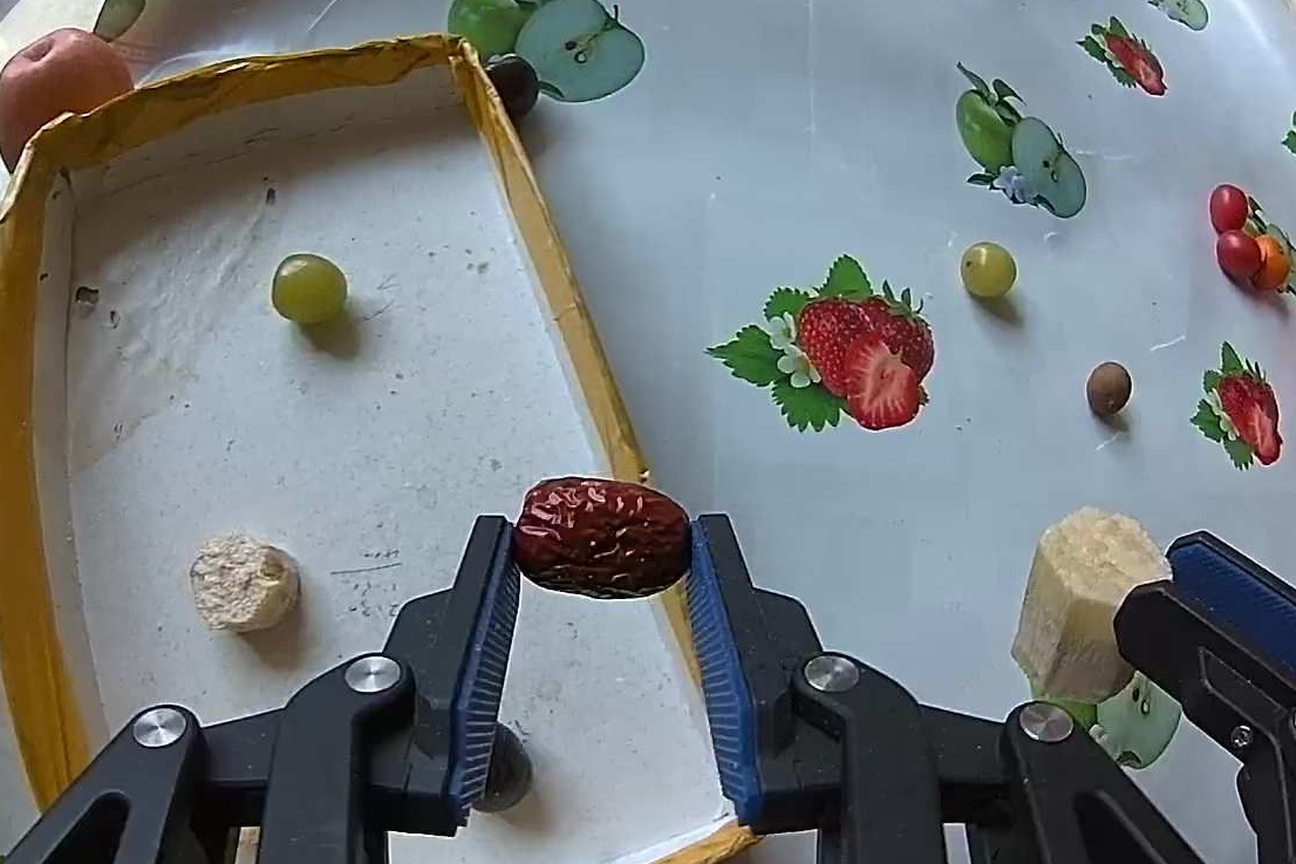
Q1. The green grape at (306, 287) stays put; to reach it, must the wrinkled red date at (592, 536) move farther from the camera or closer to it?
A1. Farther

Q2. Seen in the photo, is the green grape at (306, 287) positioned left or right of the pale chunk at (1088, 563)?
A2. Left

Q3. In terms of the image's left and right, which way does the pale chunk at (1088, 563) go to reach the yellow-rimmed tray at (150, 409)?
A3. Left

